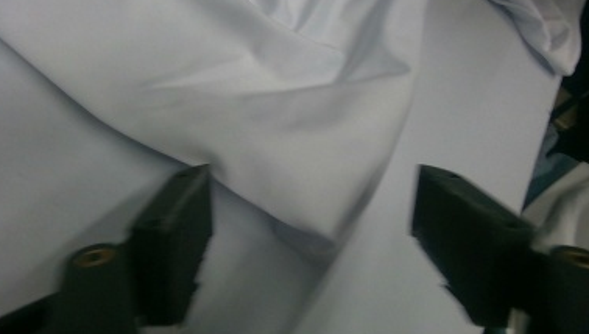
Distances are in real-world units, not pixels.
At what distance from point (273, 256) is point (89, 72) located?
86mm

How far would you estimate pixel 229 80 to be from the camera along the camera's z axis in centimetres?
13.0

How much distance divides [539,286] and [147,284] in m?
0.072

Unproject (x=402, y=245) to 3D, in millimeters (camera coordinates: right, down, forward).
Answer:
(43, 31, 135)

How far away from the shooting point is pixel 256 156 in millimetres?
121

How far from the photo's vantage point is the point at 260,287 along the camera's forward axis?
0.108 m

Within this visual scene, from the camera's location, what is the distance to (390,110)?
15.9 cm

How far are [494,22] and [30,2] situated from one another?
254mm

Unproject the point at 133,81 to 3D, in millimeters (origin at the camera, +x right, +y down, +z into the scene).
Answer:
(-55, -29, 114)

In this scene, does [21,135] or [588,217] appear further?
[588,217]

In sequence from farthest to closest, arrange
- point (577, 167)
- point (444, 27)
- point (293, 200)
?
point (577, 167), point (444, 27), point (293, 200)

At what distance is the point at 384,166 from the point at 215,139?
7.3 cm

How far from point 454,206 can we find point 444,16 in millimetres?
169

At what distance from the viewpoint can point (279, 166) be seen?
125 millimetres

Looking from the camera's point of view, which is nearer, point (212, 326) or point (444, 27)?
point (212, 326)

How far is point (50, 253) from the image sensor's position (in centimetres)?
8.8

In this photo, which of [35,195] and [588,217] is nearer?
[35,195]

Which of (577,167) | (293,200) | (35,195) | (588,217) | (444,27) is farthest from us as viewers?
(577,167)

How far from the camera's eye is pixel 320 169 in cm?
13.2

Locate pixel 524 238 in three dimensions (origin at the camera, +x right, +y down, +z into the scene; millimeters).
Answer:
(45, 14, 67)

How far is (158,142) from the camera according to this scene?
0.109 metres

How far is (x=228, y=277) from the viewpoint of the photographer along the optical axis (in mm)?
105

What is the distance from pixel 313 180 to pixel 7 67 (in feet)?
0.348
